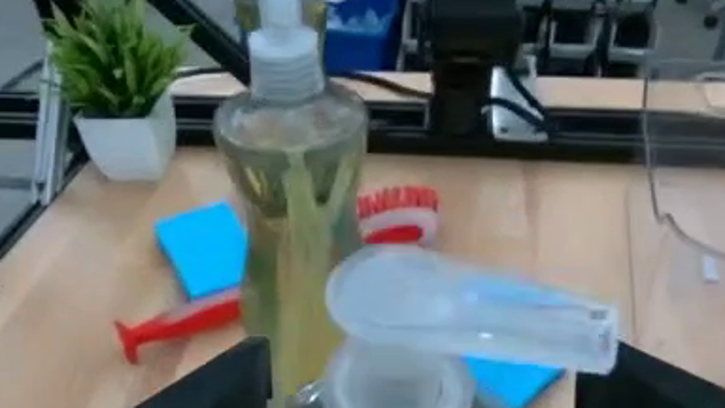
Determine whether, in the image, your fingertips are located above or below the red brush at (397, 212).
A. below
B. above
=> A
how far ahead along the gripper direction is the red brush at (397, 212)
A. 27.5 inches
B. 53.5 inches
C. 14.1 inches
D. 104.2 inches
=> C
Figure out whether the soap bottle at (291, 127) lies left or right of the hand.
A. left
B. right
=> A
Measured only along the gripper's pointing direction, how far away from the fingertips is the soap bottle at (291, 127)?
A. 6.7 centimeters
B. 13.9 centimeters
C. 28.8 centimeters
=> B
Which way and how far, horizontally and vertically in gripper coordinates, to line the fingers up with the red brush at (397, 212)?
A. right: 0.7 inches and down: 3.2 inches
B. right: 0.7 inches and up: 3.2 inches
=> A
